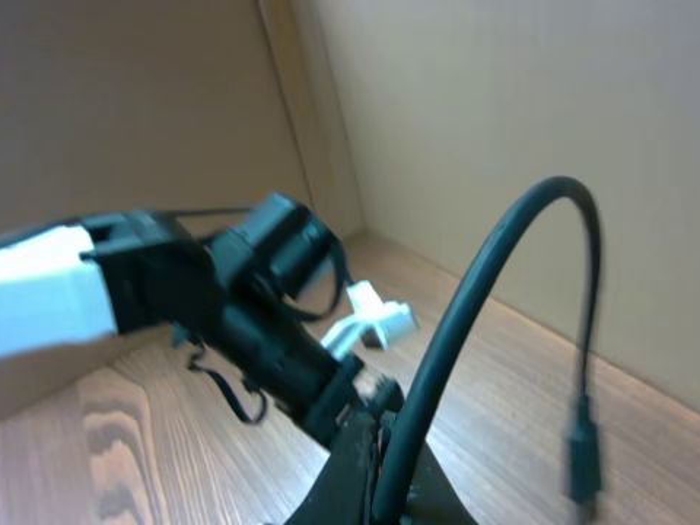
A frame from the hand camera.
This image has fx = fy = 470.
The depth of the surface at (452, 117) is 68 cm.
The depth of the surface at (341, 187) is 103 cm.
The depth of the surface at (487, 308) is 78 cm.
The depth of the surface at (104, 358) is 89 cm.
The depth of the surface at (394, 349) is 75 cm.
